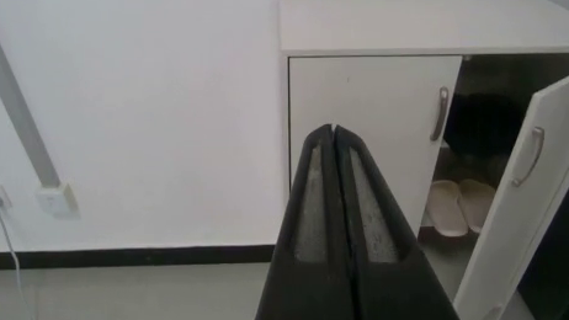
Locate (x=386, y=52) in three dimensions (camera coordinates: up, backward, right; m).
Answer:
(0.158, -0.585, 0.150)

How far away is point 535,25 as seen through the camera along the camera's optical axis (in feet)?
2.174

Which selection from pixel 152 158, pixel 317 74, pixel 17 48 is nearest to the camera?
pixel 317 74

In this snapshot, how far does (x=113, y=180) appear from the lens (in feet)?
3.672

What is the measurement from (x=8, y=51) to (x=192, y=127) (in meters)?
0.426

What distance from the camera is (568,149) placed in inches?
27.23

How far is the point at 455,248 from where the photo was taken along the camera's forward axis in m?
1.137

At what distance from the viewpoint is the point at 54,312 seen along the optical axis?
1214 mm

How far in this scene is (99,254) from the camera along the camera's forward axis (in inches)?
50.58

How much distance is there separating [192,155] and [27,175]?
0.454 m

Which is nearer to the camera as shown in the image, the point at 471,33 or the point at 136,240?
the point at 471,33

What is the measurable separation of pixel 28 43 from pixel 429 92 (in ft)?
2.756

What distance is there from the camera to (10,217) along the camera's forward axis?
1.202 meters

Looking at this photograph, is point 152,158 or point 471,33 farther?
point 152,158

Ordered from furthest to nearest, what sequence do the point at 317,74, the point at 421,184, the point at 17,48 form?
the point at 17,48 → the point at 421,184 → the point at 317,74

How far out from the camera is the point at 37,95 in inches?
37.97

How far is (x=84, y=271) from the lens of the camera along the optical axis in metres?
1.314

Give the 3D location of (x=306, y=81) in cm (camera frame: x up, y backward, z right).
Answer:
(11.7, -60.4, 3.3)

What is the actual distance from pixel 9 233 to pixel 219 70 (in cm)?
85.8

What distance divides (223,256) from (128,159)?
439 mm

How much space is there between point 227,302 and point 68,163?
0.593m

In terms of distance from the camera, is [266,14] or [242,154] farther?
[242,154]

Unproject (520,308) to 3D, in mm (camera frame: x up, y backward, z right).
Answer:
(-450, -1185, 715)
